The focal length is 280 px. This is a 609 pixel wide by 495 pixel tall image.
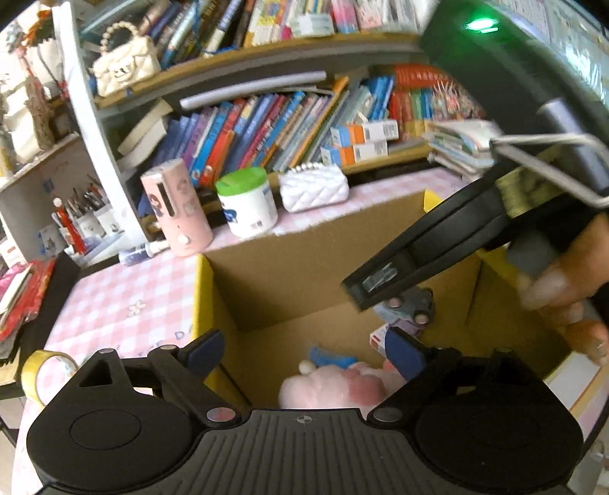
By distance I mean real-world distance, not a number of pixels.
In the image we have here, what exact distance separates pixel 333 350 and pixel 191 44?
59.6 centimetres

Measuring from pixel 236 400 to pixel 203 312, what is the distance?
7.8 cm

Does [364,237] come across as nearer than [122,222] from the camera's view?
Yes

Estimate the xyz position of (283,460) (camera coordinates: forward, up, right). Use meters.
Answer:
(0.046, -0.039, -0.004)

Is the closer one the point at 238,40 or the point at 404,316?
the point at 404,316

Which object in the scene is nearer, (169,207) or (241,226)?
(169,207)

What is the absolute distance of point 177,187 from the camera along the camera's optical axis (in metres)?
0.426

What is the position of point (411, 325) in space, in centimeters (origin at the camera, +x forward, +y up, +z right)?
(22.8, -5.4, 9.0)

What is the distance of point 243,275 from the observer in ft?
0.903

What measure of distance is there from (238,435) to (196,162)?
24.01 inches

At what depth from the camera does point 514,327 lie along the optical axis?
18.3 cm

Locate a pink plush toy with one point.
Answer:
(335,384)

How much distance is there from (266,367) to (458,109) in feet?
2.409

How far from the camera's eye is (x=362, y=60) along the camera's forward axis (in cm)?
59.8

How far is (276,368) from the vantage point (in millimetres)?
279

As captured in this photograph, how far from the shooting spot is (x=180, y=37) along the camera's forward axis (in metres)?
0.381

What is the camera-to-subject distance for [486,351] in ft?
0.756

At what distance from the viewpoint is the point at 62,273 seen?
0.483m
